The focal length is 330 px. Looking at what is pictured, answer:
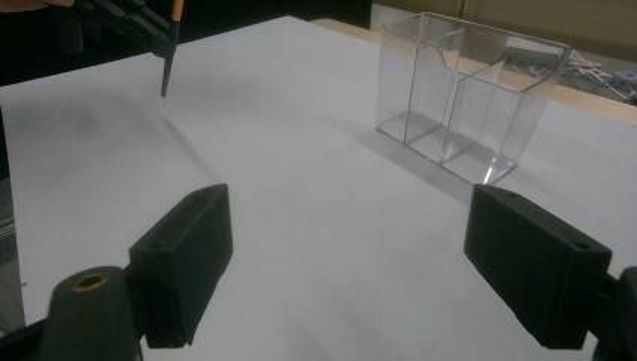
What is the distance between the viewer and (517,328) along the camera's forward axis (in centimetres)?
18.6

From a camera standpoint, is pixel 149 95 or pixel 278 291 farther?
pixel 149 95

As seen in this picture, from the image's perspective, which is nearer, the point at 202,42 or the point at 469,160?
the point at 469,160

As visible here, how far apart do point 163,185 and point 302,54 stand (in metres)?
0.315

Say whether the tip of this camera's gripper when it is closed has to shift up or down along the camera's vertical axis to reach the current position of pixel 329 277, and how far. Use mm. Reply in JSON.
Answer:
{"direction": "down", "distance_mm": 55}

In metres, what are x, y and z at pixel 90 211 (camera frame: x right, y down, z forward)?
(-0.188, 0.024, 0.269)

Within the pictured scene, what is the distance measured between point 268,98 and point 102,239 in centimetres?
23.8

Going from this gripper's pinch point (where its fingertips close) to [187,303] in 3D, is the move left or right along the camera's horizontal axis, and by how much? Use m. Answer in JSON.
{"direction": "left", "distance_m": 0.036}

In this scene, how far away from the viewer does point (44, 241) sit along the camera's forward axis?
0.246 m

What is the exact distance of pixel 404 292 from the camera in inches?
8.08

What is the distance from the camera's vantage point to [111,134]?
355 millimetres

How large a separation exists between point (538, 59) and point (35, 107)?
1.790ft

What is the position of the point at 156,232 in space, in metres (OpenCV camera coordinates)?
(-0.033, 0.010, 0.067)

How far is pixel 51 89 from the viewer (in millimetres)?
445

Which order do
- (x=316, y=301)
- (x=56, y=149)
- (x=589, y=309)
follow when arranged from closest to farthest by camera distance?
(x=589, y=309) → (x=316, y=301) → (x=56, y=149)

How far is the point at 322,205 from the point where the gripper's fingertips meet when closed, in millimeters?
152

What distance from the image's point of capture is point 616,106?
395 mm

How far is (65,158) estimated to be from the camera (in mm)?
325

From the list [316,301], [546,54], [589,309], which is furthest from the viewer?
[546,54]

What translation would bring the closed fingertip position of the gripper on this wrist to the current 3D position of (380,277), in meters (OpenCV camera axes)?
(0.032, 0.054, 0.101)

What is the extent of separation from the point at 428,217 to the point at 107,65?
525 mm

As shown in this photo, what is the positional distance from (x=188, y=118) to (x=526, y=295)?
0.371 m

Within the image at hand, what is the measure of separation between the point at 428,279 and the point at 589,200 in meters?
0.158

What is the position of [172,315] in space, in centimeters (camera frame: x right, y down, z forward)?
(-2.9, 2.7, 6.5)

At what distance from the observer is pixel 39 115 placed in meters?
0.392

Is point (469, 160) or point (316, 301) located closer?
point (316, 301)

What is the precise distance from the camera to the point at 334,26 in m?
0.664
